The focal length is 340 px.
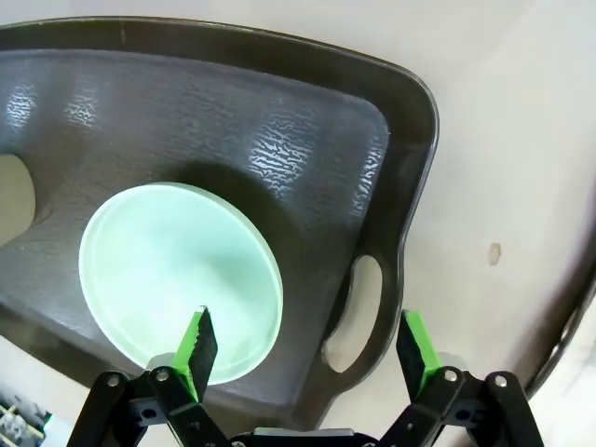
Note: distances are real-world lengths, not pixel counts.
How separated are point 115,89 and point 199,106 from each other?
62 millimetres

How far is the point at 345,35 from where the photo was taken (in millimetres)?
164

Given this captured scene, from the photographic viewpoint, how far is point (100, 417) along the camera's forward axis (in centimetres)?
8.1

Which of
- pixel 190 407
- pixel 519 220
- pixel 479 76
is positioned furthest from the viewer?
pixel 519 220

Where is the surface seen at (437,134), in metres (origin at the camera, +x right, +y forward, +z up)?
(0.066, 0.153, 0.047)

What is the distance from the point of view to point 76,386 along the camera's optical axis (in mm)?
276

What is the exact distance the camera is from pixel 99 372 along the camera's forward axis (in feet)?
0.799

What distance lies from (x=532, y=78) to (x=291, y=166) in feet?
0.529

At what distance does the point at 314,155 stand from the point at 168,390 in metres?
0.139

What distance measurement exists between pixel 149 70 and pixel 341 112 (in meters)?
0.118

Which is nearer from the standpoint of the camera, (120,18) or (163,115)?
(120,18)

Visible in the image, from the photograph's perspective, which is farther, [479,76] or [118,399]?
[479,76]

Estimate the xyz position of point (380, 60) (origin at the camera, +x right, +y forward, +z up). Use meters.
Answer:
(0.037, 0.144, 0.081)

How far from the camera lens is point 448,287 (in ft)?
0.678

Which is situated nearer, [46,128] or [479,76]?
[479,76]

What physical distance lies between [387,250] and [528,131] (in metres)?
0.118

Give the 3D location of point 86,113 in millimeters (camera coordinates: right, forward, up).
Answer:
(-145, 184, 78)

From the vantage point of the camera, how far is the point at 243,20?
6.48 inches

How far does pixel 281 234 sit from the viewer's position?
0.201 m

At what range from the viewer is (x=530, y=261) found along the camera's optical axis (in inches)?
7.73

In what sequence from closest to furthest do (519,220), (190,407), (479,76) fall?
(190,407), (479,76), (519,220)

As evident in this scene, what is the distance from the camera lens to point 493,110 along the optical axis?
17.0 cm

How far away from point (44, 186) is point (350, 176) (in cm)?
22.4
